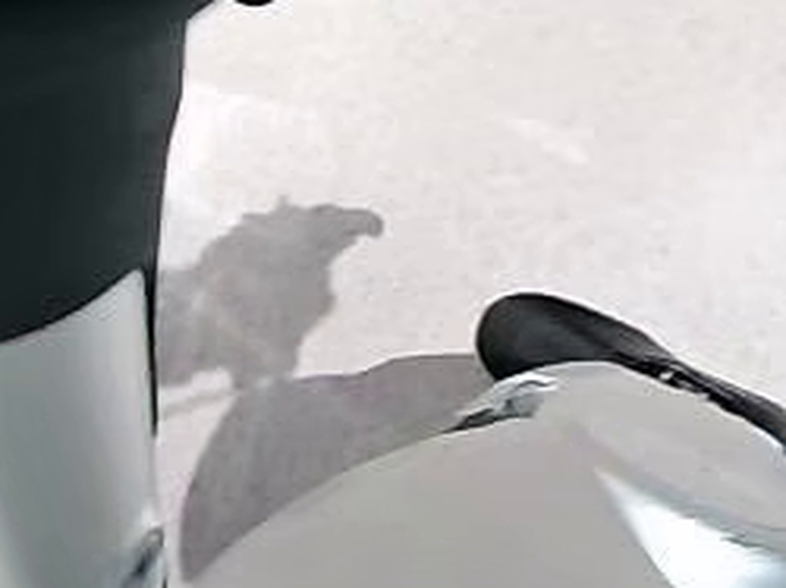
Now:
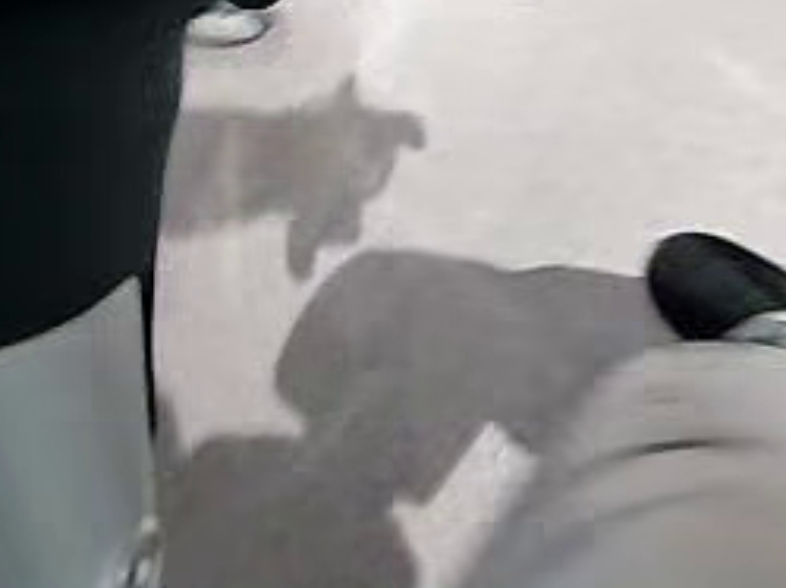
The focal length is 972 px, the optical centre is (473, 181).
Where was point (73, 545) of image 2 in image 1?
on the gripper
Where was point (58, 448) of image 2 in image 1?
on the gripper
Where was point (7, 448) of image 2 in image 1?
on the gripper
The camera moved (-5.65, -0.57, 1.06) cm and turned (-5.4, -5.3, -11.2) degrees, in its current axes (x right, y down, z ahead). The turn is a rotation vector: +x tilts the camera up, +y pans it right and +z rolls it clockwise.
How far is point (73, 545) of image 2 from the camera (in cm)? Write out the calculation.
Same point in image 1: it moves with the camera, so can't triangulate
Depth by eye: about 6.8 cm
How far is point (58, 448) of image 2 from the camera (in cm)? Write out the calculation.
Same point in image 1: it moves with the camera, so can't triangulate
Depth by eye: about 6.3 cm
